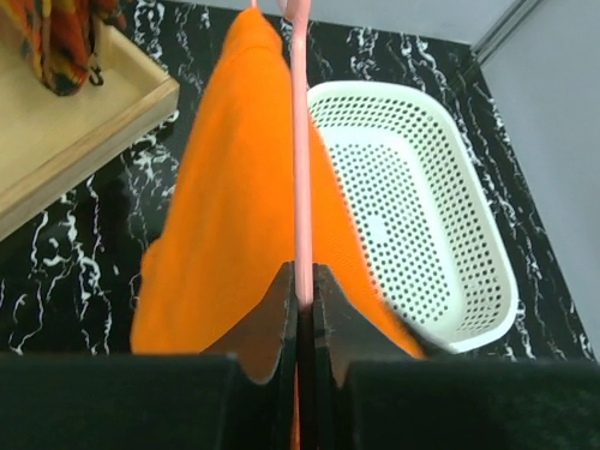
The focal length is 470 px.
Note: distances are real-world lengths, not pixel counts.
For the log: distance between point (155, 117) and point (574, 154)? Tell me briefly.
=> approx 62.6 centimeters
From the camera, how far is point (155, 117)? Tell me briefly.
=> Around 57.4 centimeters.
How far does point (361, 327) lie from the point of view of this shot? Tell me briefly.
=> Roughly 9.3 centimeters from the viewpoint.
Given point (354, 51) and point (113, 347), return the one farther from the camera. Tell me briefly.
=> Farther: point (354, 51)
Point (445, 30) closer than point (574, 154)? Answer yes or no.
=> no
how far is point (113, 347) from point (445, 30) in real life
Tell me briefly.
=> Just about 75.7 centimeters.
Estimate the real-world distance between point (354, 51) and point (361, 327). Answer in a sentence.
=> I'd say 74.9 centimeters.
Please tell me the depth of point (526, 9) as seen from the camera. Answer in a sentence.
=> I'd estimate 77.9 centimeters.
